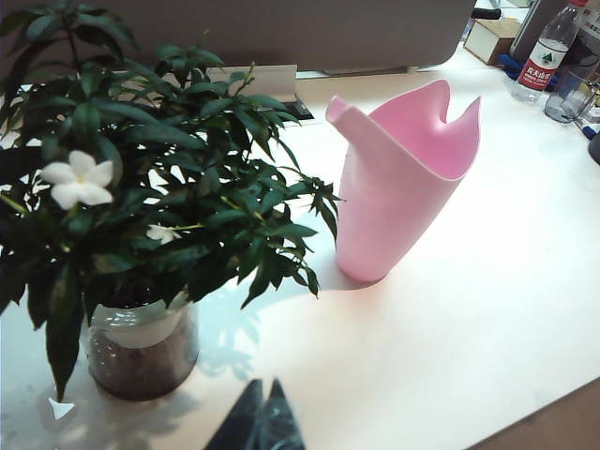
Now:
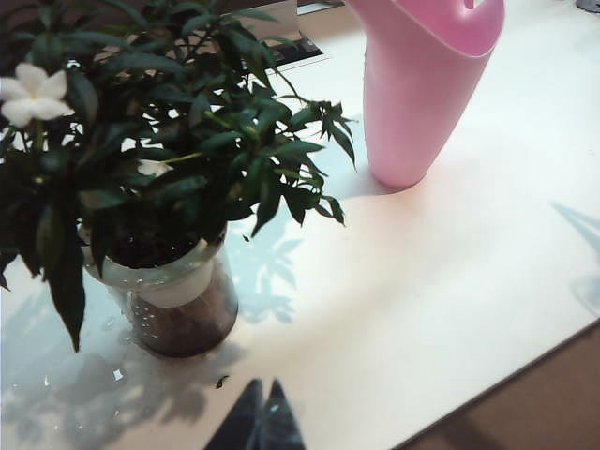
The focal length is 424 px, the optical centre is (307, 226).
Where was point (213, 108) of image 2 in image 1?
[221, 181]
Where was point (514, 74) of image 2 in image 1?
[484, 167]
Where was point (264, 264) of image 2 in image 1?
[232, 317]
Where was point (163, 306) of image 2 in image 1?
[126, 346]
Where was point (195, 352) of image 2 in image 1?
[146, 398]
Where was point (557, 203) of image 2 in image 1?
[511, 294]
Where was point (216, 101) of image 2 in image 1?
[224, 174]
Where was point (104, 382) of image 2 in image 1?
[48, 416]
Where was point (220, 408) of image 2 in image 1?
out of view
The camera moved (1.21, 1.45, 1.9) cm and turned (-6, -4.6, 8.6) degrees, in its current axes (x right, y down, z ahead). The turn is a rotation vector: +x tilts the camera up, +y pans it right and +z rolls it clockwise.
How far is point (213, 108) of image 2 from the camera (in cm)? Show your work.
Match in image 1: (221, 181)
Lens distortion: small
Corrected for the turn = (221, 181) rotated by (6, 4.6, -8.6) degrees = (246, 147)
Shift in y = 147 - 108 = 39 px
Pixels from centre = 147 - 226 = -79 px
Depth = (focal length * move down - pixels from centre * move ahead) / shift = (424 * 1.45 - (-79) * 1.9) / 39 = (614.8 - (-150.1)) / 39 = 764.9 / 39 = 19.6 cm
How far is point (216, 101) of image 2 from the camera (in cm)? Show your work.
Match in image 1: (224, 174)
Lens distortion: small
Corrected for the turn = (224, 174) rotated by (6, 4.6, -8.6) degrees = (248, 140)
Shift in y = 140 - 101 = 39 px
Pixels from centre = 140 - 226 = -86 px
Depth = (focal length * move down - pixels from centre * move ahead) / shift = (424 * 1.45 - (-86) * 1.9) / 39 = (614.8 - (-163.4)) / 39 = 778.2 / 39 = 20.0 cm
